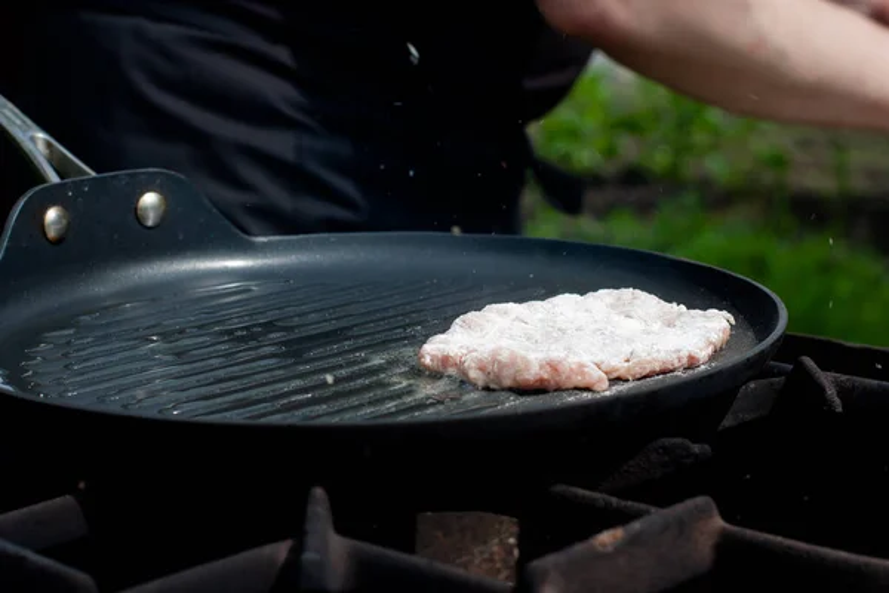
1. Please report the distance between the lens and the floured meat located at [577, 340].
73.2 cm
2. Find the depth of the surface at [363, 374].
73.8 cm
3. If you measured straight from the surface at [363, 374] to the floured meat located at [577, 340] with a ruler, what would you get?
8.4 cm
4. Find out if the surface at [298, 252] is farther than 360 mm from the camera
yep
